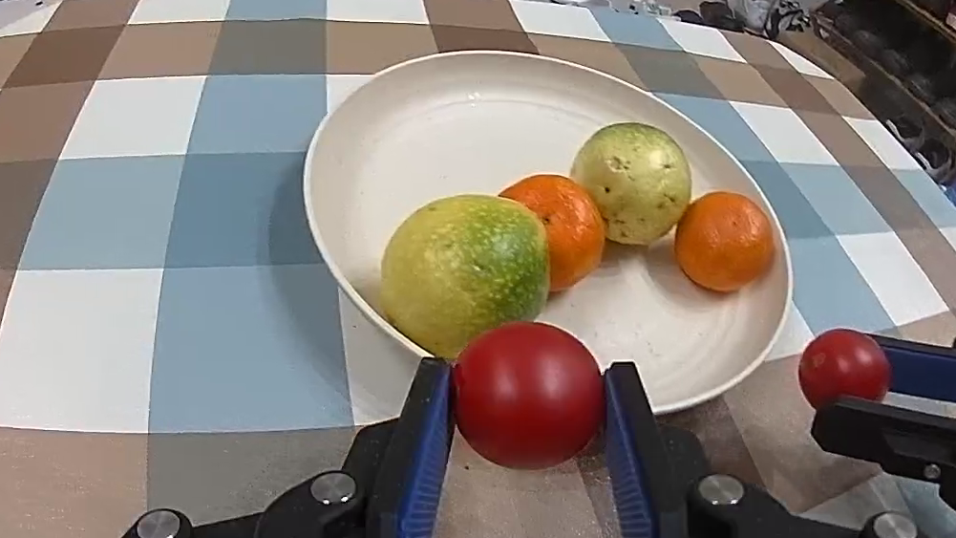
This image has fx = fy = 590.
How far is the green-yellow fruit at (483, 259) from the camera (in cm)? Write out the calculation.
Real span ≈ 5.1 cm
Endpoints: (383, 310), (544, 229)
Apparent span = √((544 − 383)² + (310 − 229)²) = 180 px
Distance = focal length × real span ÷ apparent span = 590 × 5.1 ÷ 180 = 16.7 cm
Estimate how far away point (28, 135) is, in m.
0.203
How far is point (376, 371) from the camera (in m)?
0.181
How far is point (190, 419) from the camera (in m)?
0.149
